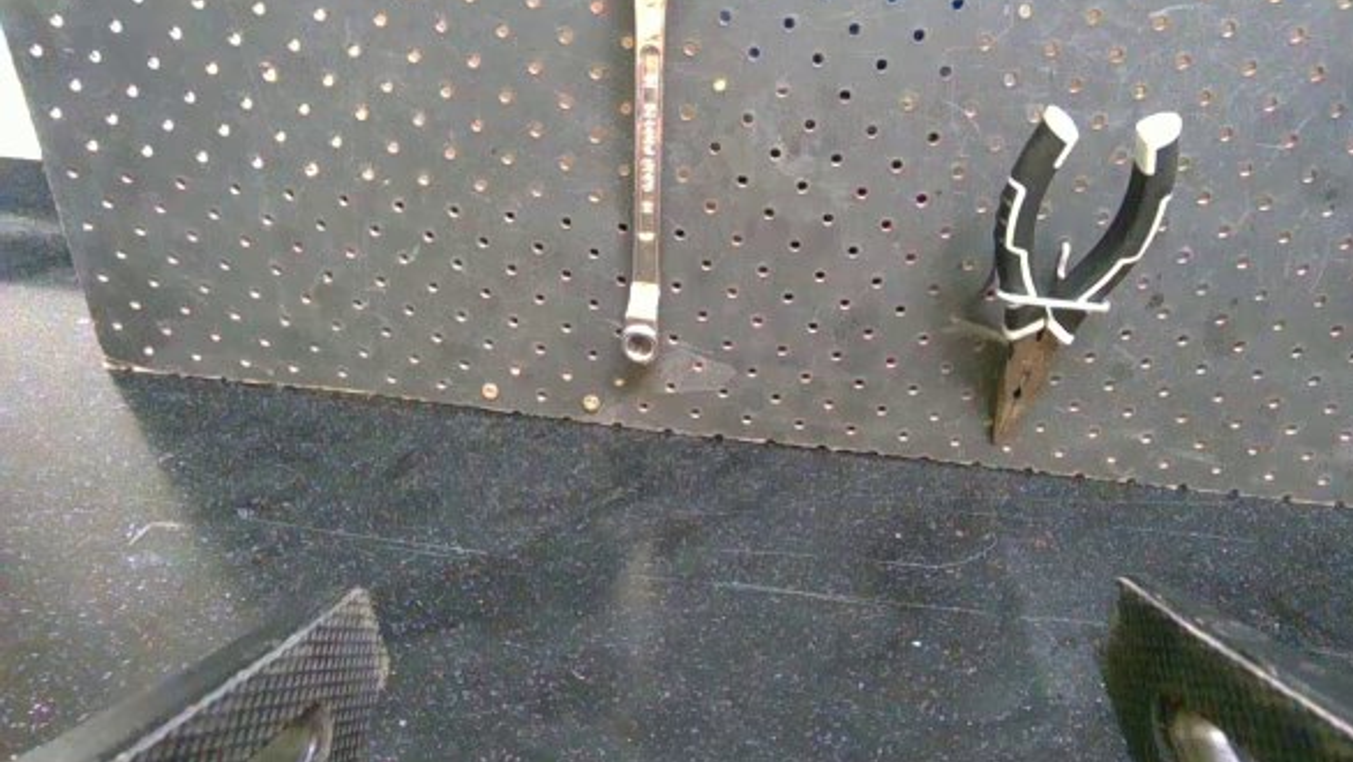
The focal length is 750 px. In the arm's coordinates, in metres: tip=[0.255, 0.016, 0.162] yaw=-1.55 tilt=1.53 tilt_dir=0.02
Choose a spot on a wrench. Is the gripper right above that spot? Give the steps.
Wrench: at (647, 144)
Spot straight below the gripper: below the picture
Gap right in the picture: about -0.048 m
Gap up in the picture: about 0.248 m
Picture right, in the arm's axes = (cos(yaw), sin(yaw)) = (cos(-1.55), sin(-1.55)) = (0.021, -1.000)
Picture up, in the arm's axes = (-sin(yaw), cos(yaw)) = (1.000, 0.021)
Move = gap right * picture right + gap up * picture up = -0.048 * (0.021, -1.000) + 0.248 * (1.000, 0.021) = (0.247, 0.053) m
Goal = tip + move = (0.255, 0.016) + (0.247, 0.053) = (0.502, 0.069) m
Length of the move = sqrt(0.247^2 + 0.053^2) = 0.253 m
Lined up (within 0.02 m)? 0.253 >= 0.02, so no
